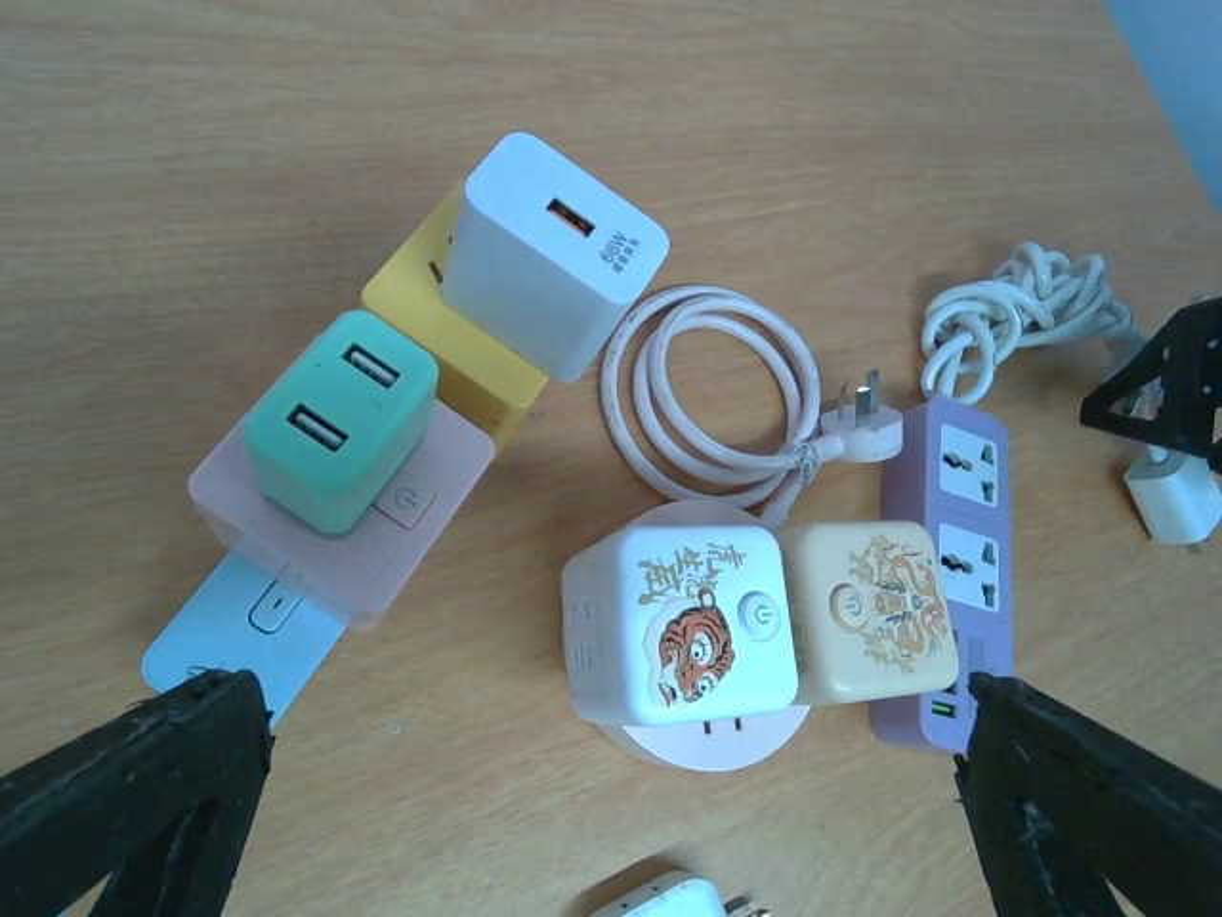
### If an outpainting tool extended the scene outward past the pink block seen at (x=354, y=574), away from the white adapter seen at (x=554, y=256), which border would grow, left or right?
left

### Which side should I shove the green adapter seen at (x=329, y=434) from, left or right, so it slides out of the frame across the closer side edge?
right

### Which is nearer to bumping into the top border of the picture: the pink block seen at (x=354, y=574) or the white adapter seen at (x=554, y=256)?
the white adapter

### Would turning the camera right reduce the error in centring the green adapter seen at (x=329, y=434)?
no

### To stop the white adapter seen at (x=554, y=256) from being pushed sideways into the pink block seen at (x=354, y=574), which side of the white adapter seen at (x=554, y=256) should a stopper go on, right or left, as the camera sees it?
left

